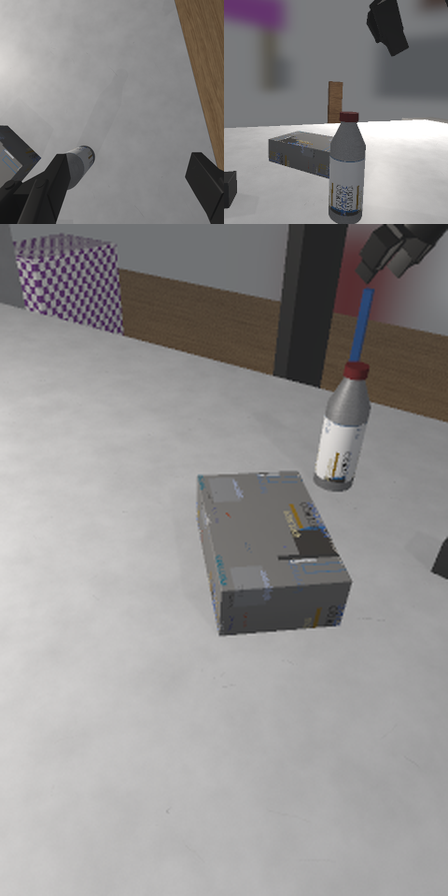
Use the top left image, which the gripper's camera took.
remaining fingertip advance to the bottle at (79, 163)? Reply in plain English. In the pointing direction, the distance still to close between the jaws and the bottle at (79, 163) is 10.2 cm.
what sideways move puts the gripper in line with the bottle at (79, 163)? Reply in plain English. The side offset from the fingertips to the bottle at (79, 163) works out to 6.5 cm left.
